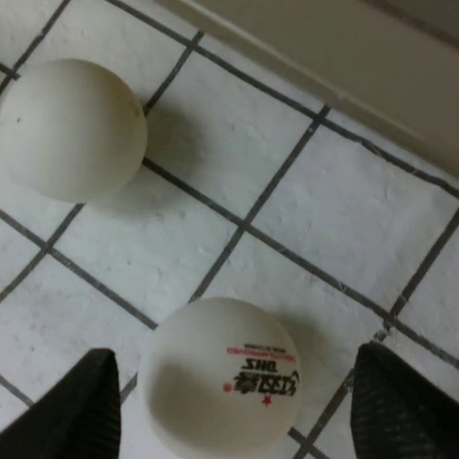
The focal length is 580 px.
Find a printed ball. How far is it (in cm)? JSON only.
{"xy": [220, 381], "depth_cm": 12.7}
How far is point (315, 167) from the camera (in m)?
0.175
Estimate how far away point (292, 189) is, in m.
0.175
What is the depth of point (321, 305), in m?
0.164
